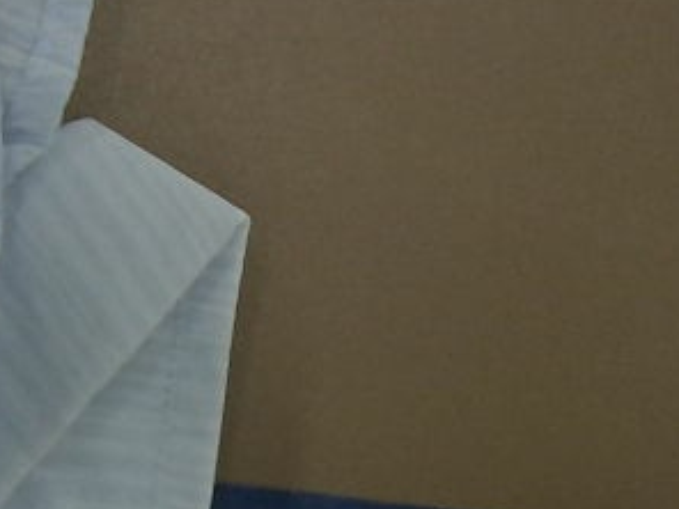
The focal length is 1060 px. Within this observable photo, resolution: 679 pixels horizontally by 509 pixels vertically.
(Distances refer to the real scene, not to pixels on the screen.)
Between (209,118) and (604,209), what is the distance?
0.110 m

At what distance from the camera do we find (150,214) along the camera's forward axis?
21.3 centimetres

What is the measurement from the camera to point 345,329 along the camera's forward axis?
232 millimetres

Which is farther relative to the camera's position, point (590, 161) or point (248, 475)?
point (590, 161)

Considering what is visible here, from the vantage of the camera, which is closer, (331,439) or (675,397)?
(331,439)

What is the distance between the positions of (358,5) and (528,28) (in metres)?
0.051

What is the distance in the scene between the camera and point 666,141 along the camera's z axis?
293 millimetres

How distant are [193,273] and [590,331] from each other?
10.8cm

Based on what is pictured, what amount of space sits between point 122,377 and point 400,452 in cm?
6.5

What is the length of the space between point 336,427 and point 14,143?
0.087 meters

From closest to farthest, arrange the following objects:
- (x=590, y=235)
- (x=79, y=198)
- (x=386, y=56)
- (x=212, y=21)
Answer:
(x=79, y=198)
(x=212, y=21)
(x=386, y=56)
(x=590, y=235)

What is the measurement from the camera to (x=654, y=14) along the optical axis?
29.9 cm

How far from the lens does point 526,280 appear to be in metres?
0.260

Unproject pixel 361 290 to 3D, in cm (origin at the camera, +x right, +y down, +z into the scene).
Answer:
(0.5, 0.8, 23.6)

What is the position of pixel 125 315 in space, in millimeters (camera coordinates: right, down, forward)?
(-41, 12, 206)

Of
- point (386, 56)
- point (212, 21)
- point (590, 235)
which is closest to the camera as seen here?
point (212, 21)

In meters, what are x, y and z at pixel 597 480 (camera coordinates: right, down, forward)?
(0.064, 0.056, 0.259)

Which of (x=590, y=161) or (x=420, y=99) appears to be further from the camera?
(x=590, y=161)

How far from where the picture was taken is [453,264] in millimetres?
249

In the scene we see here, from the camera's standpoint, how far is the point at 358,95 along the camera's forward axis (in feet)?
0.804

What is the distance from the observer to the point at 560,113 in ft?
0.903

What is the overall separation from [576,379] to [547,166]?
0.179ft

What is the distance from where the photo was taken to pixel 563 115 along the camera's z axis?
0.275 metres
